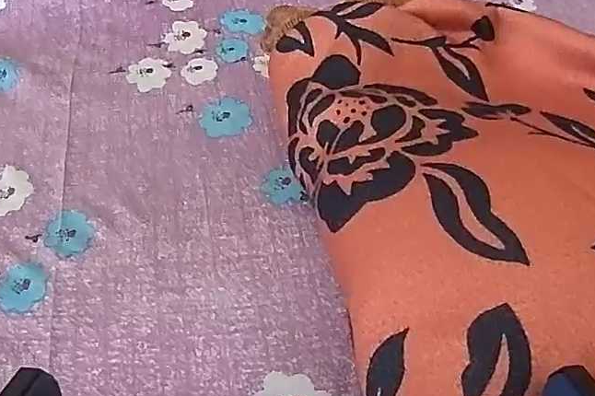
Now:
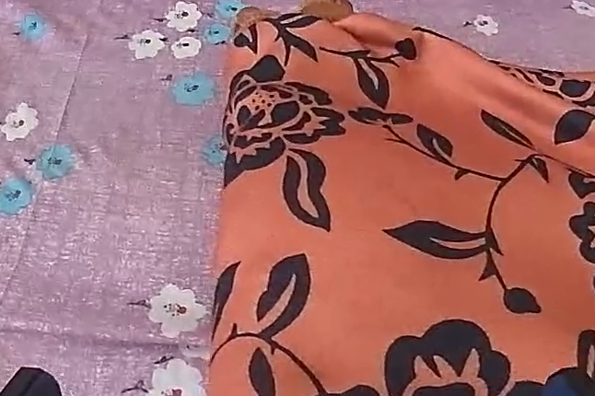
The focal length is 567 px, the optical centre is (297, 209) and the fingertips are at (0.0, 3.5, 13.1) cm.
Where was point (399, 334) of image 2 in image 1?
out of view
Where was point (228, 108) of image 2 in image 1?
[296, 129]
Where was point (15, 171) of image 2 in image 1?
[17, 254]
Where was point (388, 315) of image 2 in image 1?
out of view
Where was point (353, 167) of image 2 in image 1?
[516, 173]
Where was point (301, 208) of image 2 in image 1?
[476, 240]
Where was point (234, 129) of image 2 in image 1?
[316, 153]
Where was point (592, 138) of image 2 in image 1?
out of view
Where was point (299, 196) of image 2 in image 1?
[466, 224]
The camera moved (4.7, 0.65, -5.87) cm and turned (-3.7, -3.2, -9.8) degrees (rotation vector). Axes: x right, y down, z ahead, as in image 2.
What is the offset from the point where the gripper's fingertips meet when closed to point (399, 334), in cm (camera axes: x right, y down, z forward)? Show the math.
Same point in image 1: out of view, so can't triangulate
Depth ≈ 15.6 cm
Right of the camera = (x - centre x) · depth / focal length = (399 - 297) · 15.6 / 567 = 2.8 cm
Down from the camera = (y - centre y) · depth / focal length = (334 - 209) · 15.6 / 567 = 3.4 cm
From the fingertips = (right, down, depth) - fingertips = (2.8, 3.4, 15.6) - (0.0, 3.5, 13.1) = (2.8, -0.1, 2.5) cm
Between the fingers? no
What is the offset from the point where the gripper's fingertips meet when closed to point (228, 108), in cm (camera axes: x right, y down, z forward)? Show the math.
Same point in image 1: (296, 129)
Lens distortion: small
With the camera's turn undone = (296, 129) rotated by (3.7, 3.2, 9.8) degrees = (345, 95)
Parallax in x = 345 - 228 = 117 px
Pixels from centre = 345 - 297 = 48 px
Depth = (focal length · move right - pixels from centre · move ahead) / parallax = (567 · 4.7 - 48 · (-5.87)) / 117 = (2664.9 - (-281.76)) / 117 = 2946.66 / 117 = 25.2 cm
Right of the camera = (x - centre x) · depth / focal length = (228 - 297) · 25.2 / 567 = -3.1 cm
Down from the camera = (y - centre y) · depth / focal length = (108 - 209) · 25.2 / 567 = -4.5 cm
From the fingertips = (right, down, depth) - fingertips = (-3.1, -4.5, 25.2) - (0.0, 3.5, 13.1) = (-3.1, -8.0, 12.1) cm
Between the fingers? no
